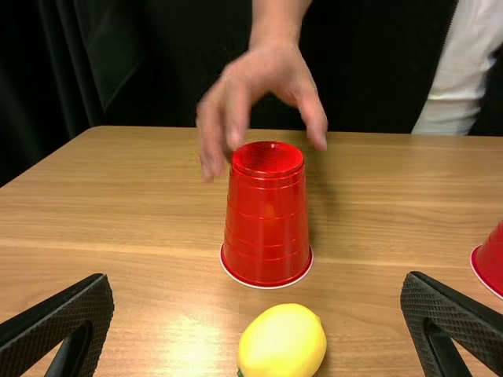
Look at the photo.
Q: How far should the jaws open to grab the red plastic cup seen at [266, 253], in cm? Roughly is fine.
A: The red plastic cup seen at [266, 253] is roughly 7 centimeters across.
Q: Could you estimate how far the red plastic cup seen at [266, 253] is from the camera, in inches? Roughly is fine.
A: The red plastic cup seen at [266, 253] is at a depth of 11 inches.
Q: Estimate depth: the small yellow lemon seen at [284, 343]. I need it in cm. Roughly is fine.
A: The small yellow lemon seen at [284, 343] has a depth from the camera of 19 centimeters.
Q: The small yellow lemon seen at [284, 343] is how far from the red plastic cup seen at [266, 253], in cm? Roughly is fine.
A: As the crow flies, the red plastic cup seen at [266, 253] to the small yellow lemon seen at [284, 343] is 9 centimeters.
